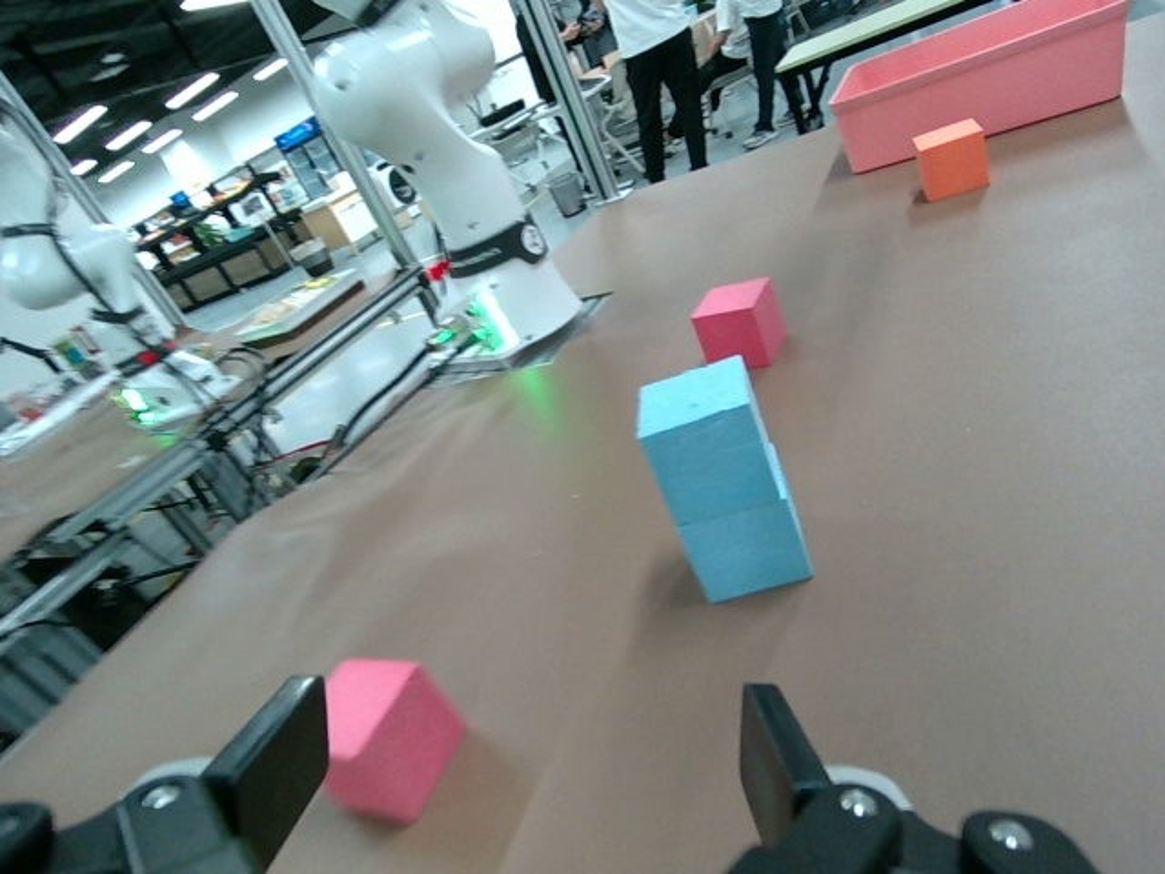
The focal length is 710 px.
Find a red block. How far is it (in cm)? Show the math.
Position in the image: (738, 319)
Edge pixels: (697, 335), (782, 318)
Size in the image = sqrt((782 - 697)^2 + (335 - 318)^2) = 87 px
True size ≈ 8.2 cm
Distance = focal length * true size / size in the image = 710 * 8.2 / 87 = 66.9 cm
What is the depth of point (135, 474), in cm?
118.0
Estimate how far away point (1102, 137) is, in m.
0.75
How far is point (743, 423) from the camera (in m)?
0.35
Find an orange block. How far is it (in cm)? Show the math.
Position in the image: (952, 153)
Edge pixels: (944, 128), (962, 191)
Size in the image = sqrt((962 - 944)^2 + (191 - 128)^2) = 66 px
True size ≈ 7.2 cm
Distance = focal length * true size / size in the image = 710 * 7.2 / 66 = 77.5 cm
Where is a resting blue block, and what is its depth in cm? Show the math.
Position in the image: (701, 428)
Edge pixels: (682, 373), (728, 511)
Size in the image = sqrt((728 - 682)^2 + (511 - 373)^2) = 145 px
True size ≈ 8.0 cm
Distance = focal length * true size / size in the image = 710 * 8.0 / 145 = 39.2 cm
